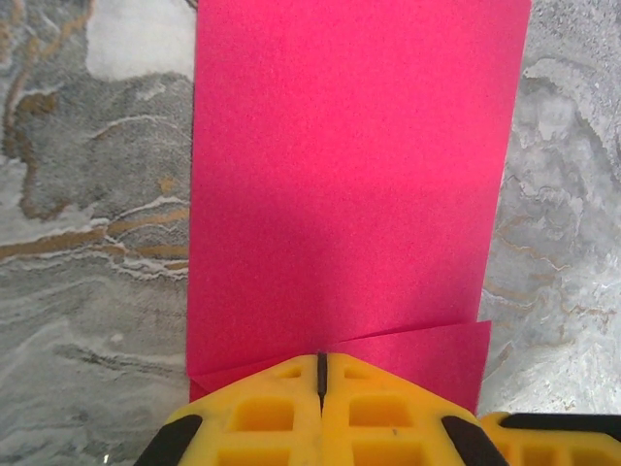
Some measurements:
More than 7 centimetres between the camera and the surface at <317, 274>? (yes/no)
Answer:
yes
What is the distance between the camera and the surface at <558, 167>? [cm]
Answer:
14.1 centimetres
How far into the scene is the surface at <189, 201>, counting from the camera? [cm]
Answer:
7.0 centimetres
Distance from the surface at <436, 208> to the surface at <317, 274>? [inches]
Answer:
1.6 inches
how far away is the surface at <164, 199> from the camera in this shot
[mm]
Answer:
67 millimetres
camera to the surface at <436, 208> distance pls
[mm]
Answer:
107 millimetres
